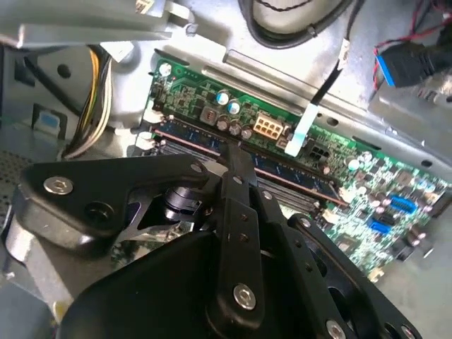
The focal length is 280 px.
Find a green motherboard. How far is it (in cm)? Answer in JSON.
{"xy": [377, 200], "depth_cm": 21.3}
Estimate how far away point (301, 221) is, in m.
0.115
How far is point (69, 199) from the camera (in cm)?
6.8
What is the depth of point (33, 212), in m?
0.064
